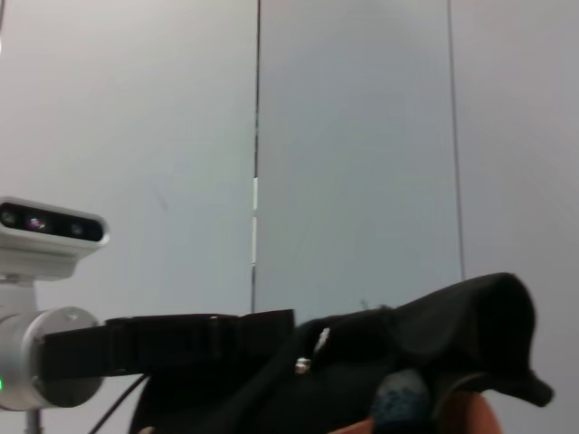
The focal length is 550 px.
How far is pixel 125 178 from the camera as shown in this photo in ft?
2.522

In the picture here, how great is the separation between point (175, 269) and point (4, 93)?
318mm

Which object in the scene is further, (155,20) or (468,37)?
(155,20)

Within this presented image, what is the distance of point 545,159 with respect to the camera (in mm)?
523

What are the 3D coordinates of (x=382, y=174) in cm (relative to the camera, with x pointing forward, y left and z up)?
(67.8, -10.7, 5.3)

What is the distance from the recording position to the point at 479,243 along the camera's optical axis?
0.571m

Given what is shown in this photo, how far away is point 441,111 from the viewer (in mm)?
625

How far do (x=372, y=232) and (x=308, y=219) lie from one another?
0.119m

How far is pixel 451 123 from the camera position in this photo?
2.012ft

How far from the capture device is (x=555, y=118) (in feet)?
1.703

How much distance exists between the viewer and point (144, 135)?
0.788 metres

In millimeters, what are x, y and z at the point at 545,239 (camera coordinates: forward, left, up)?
(514, -232, -20)

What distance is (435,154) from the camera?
62.4cm

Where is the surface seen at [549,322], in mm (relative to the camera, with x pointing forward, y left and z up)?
(501, -230, -95)

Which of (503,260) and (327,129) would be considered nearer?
(503,260)

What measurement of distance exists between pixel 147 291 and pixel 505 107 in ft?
1.696

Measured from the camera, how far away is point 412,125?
0.653m

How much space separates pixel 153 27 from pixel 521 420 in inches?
27.37

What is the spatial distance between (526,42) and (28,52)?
0.604 metres

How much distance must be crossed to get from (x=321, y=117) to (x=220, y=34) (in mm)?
233
